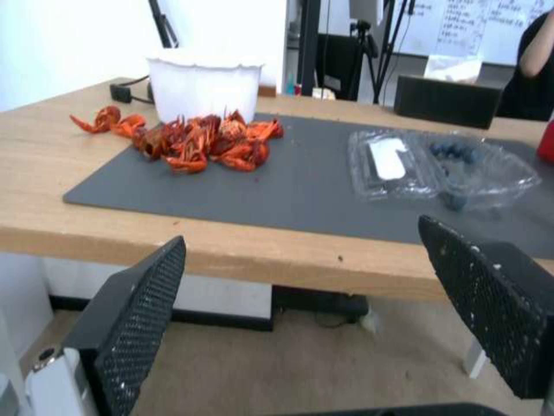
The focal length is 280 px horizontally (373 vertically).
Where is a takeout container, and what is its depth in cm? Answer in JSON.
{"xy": [193, 85], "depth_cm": 47.1}
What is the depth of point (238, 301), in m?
1.213
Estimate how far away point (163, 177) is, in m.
0.361
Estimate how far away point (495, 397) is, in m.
1.105
